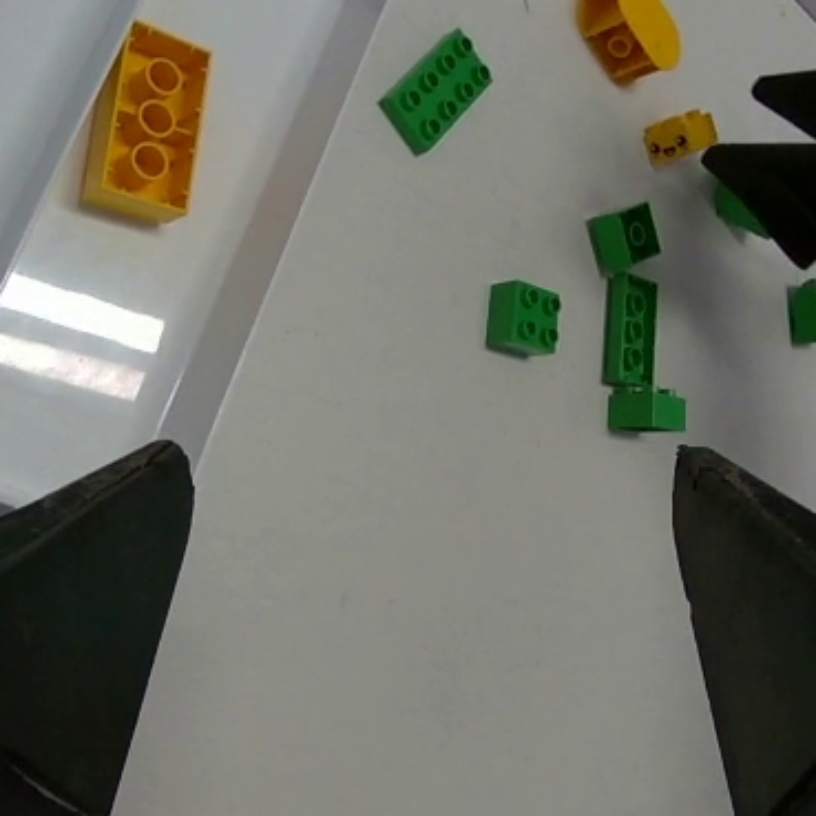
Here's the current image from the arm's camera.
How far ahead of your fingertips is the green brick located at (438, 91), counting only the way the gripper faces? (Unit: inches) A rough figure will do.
11 in
